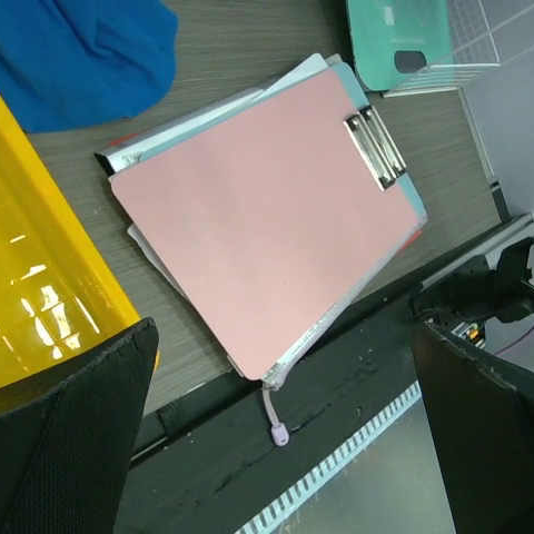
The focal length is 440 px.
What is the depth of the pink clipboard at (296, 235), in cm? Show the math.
Actual span: about 21.9 cm
Opposite edges: (218, 123), (340, 297)
Span in pixels = sqrt((340 - 218)^2 + (297 - 123)^2) = 213 px
Distance from the camera = focal length * actual span / span in pixels = 440 * 21.9 / 213 = 45.2 cm
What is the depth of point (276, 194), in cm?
45.1
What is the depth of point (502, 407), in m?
0.09
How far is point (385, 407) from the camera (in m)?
0.53
